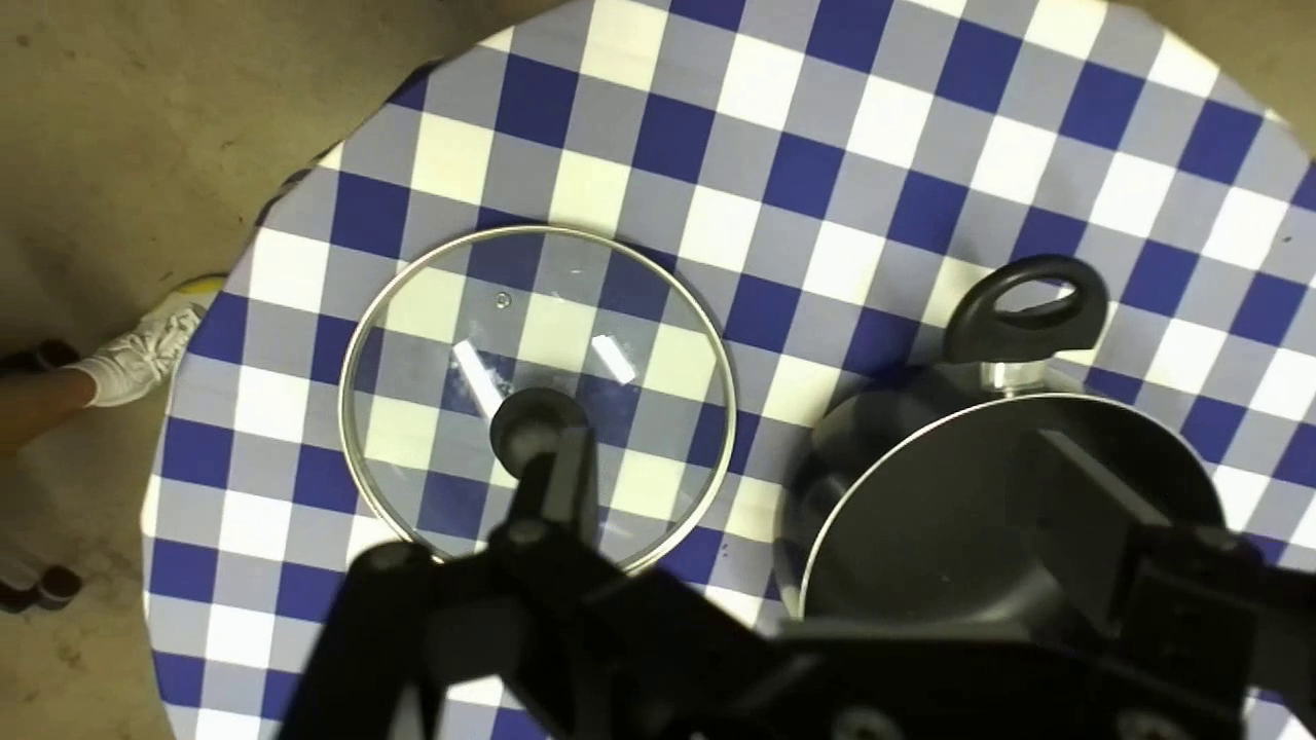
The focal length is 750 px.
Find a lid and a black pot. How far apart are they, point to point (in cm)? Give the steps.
Lid: pixel (532, 306), depth ≈ 45.8 cm
Black pot: pixel (902, 551), depth ≈ 50.3 cm
Offset in the image plane ≈ 28.7 cm
Depth offset = 50.3 - 45.8 = 4.5 cm
Distance = √(offset in the image plane² + depth offset²) = √(28.7² + 4.5²) = 29.1 cm
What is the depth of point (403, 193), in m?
0.436
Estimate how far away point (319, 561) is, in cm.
50.3
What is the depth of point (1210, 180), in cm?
46.4
